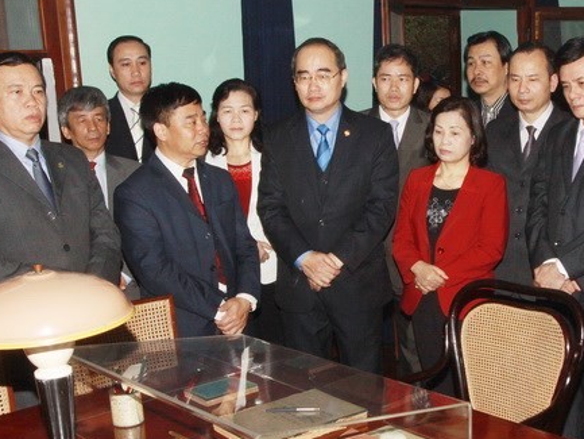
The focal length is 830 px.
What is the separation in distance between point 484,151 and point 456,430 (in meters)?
1.84

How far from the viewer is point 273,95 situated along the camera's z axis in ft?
16.7

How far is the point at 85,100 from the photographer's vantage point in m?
3.75

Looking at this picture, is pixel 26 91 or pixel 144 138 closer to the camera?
pixel 26 91

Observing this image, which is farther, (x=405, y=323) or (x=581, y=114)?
(x=405, y=323)

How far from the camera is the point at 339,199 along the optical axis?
11.4 ft

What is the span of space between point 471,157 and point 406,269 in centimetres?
54

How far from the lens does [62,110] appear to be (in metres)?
3.81

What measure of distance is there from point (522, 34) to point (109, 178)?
173 inches

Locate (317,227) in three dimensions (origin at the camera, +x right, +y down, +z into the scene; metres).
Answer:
(0.11, 0.03, 3.49)

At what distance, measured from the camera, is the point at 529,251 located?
3.29 metres

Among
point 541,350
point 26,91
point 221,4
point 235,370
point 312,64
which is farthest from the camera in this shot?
point 221,4

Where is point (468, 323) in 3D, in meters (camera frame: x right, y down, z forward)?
(0.56, 0.33, 2.60)

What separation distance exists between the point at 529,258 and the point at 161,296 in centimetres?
150

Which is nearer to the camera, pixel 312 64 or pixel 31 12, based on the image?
pixel 312 64

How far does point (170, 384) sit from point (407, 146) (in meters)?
2.30

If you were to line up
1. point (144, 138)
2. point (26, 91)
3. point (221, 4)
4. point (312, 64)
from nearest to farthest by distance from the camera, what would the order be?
point (26, 91)
point (312, 64)
point (144, 138)
point (221, 4)

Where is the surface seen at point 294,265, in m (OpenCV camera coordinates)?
(0.01, 0.19, 3.50)

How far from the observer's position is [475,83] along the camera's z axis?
4371 millimetres

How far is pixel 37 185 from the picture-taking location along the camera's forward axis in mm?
2949

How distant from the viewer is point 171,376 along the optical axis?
6.53 ft

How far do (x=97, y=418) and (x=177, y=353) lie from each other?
0.26m

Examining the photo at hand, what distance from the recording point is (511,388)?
2.49 meters
